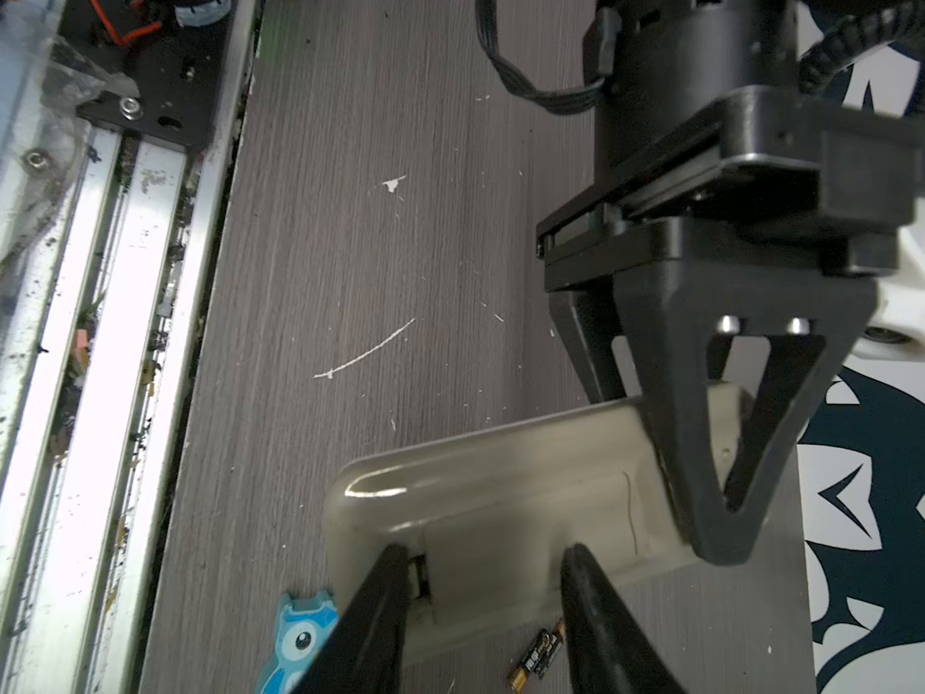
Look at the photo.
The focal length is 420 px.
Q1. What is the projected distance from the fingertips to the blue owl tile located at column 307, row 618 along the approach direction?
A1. About 8 centimetres.

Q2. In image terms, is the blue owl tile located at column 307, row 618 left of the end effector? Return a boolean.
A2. True

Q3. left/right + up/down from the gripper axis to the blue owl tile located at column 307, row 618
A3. Left: 10 centimetres; down: 15 centimetres.

